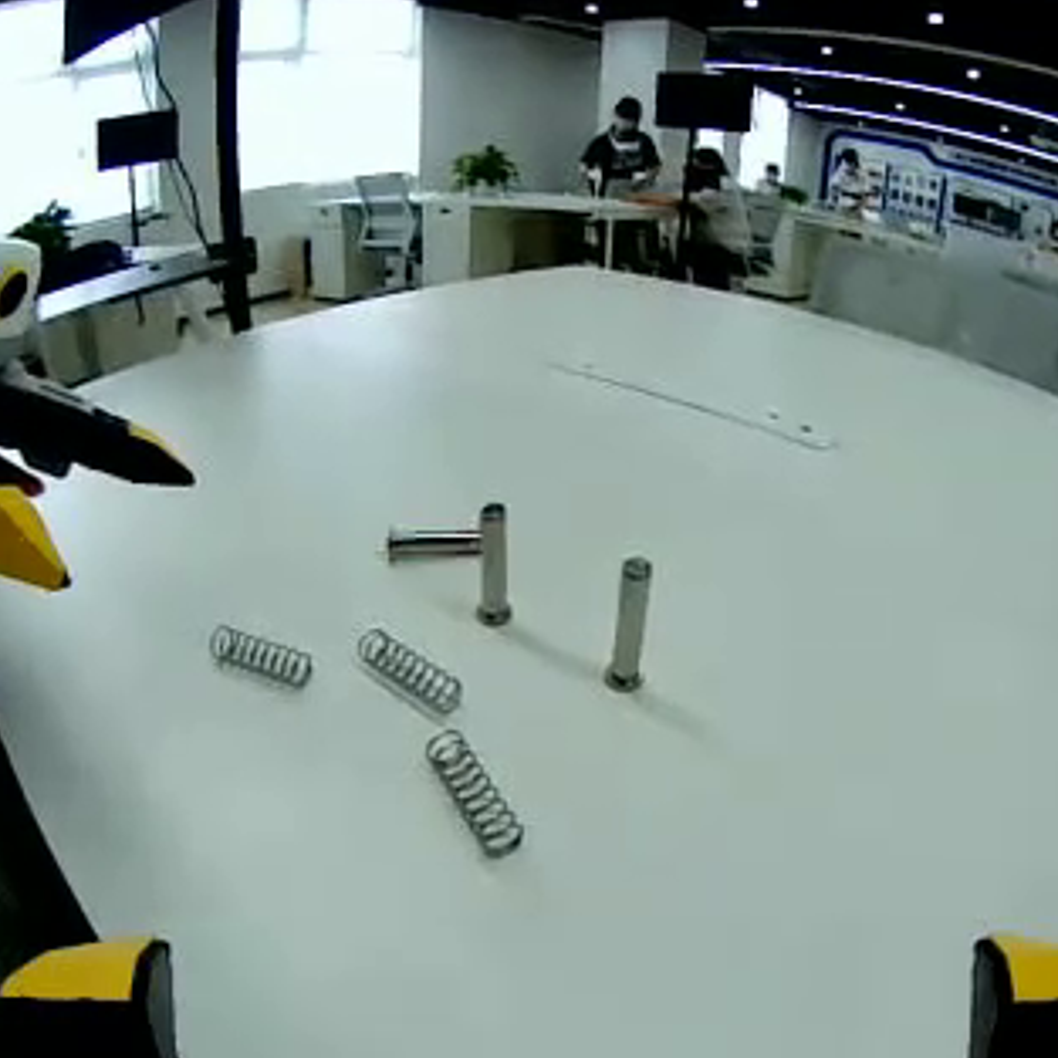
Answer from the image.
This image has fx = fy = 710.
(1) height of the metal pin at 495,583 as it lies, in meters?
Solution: 0.053 metres
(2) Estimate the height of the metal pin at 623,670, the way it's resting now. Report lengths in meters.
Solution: 0.055 metres
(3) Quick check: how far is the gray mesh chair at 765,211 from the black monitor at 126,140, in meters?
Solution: 3.911 metres
